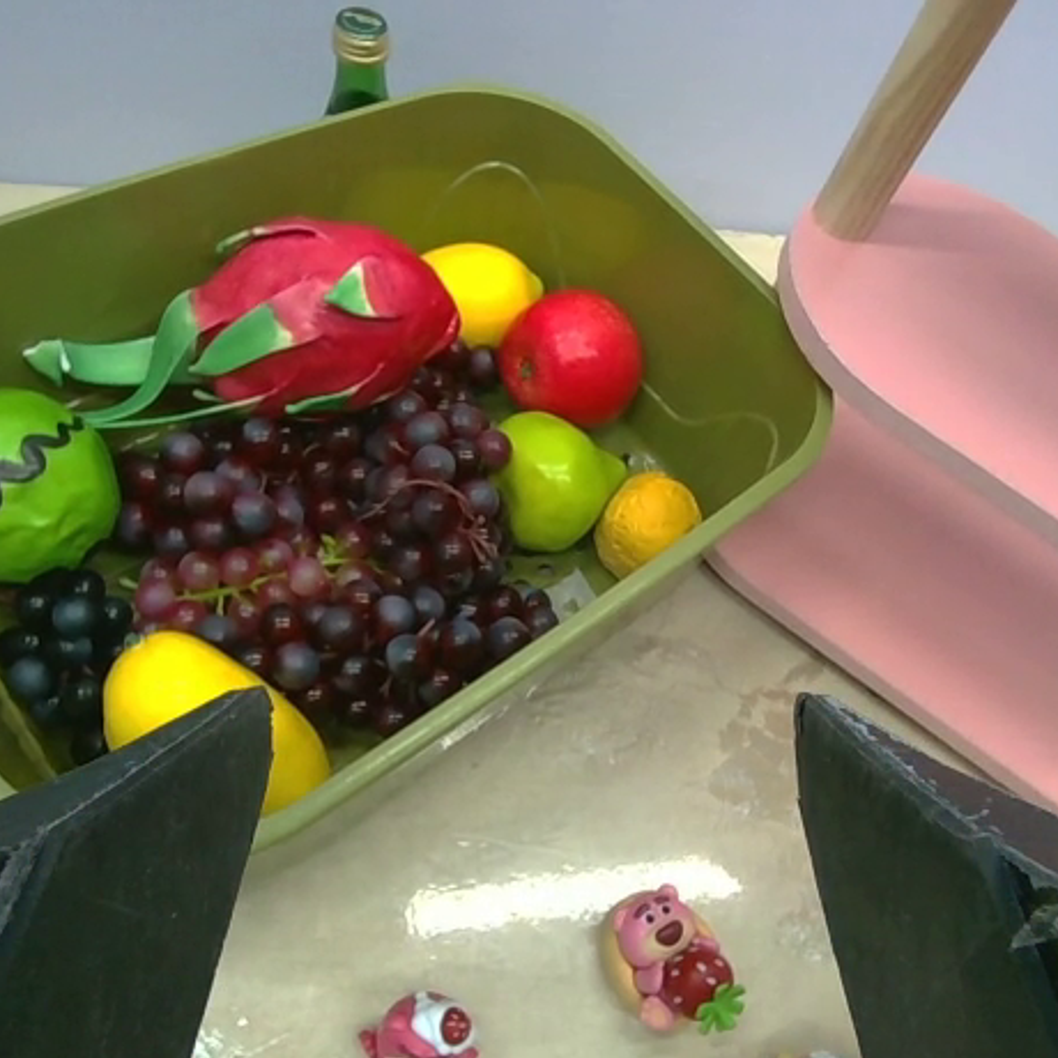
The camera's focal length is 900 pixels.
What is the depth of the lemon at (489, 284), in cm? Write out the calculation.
Actual size ≈ 5.5 cm
Edge pixels: (469, 242), (509, 325)
Size in the image = √((509 − 469)² + (325 − 242)²) = 92 px
Depth = focal length × actual size / size in the image = 900 × 5.5 / 92 = 53.8 cm
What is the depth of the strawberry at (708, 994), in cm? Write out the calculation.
Actual size ≈ 3.6 cm
Edge pixels: (671, 957), (734, 1020)
Size in the image = √((734 − 671)² + (1020 − 957)²) = 89 px
Depth = focal length × actual size / size in the image = 900 × 3.6 / 89 = 36.4 cm
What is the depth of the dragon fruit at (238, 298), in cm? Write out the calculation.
Actual size ≈ 8.3 cm
Edge pixels: (234, 235), (247, 409)
Size in the image = √((247 − 234)² + (409 − 235)²) = 174 px
Depth = focal length × actual size / size in the image = 900 × 8.3 / 174 = 42.9 cm
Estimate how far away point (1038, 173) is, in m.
0.721
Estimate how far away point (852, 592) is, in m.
0.533
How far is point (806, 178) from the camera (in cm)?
68.5
